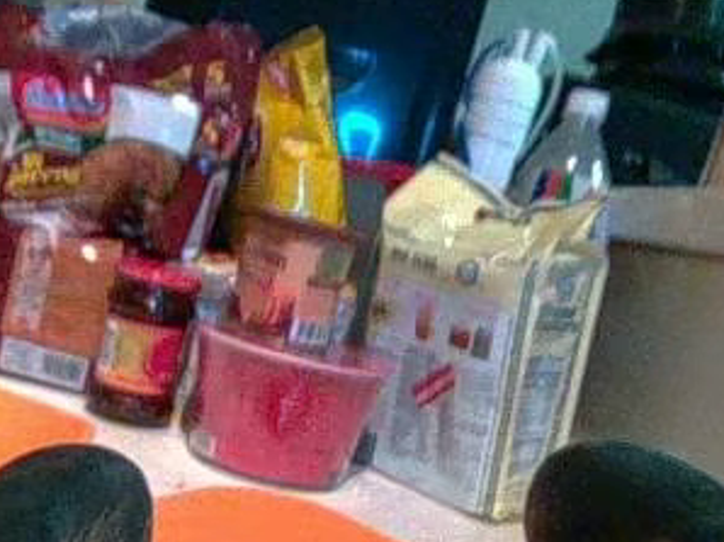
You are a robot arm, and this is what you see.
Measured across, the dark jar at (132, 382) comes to 0.052 metres.
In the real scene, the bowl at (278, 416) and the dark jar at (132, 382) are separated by 0.111 metres, point to point.
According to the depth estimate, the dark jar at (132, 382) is 0.641 metres from the camera.
